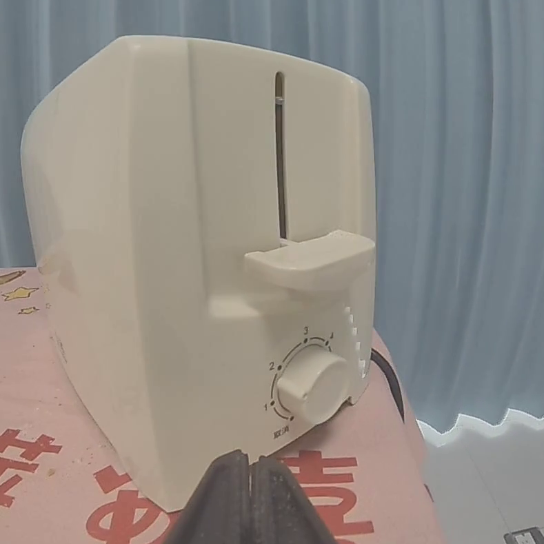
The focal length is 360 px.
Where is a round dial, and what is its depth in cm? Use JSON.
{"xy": [309, 381], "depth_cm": 12.1}
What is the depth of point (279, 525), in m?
0.063
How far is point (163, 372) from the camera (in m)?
0.103
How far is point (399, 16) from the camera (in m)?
0.736
